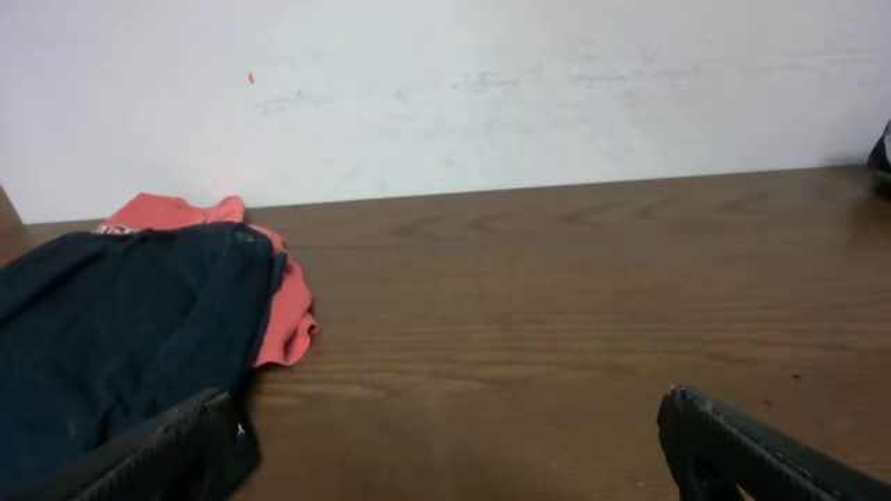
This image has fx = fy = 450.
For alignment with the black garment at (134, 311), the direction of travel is left.
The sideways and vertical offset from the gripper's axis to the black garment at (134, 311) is 22.6 cm left and 10.8 cm down.
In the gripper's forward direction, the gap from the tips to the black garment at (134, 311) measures 19.9 cm.
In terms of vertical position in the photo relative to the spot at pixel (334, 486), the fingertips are further up.
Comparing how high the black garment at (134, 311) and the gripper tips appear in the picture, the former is higher.
